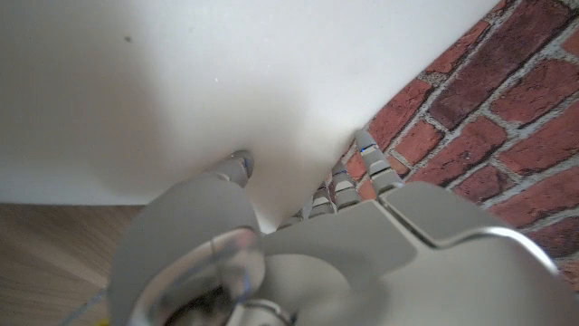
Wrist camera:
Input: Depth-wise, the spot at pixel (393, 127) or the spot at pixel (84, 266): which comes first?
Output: The spot at pixel (84, 266).
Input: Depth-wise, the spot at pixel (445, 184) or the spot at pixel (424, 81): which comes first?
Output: The spot at pixel (424, 81).
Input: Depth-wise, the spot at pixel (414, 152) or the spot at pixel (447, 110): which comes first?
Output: The spot at pixel (447, 110).
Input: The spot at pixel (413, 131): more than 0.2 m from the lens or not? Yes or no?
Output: Yes.
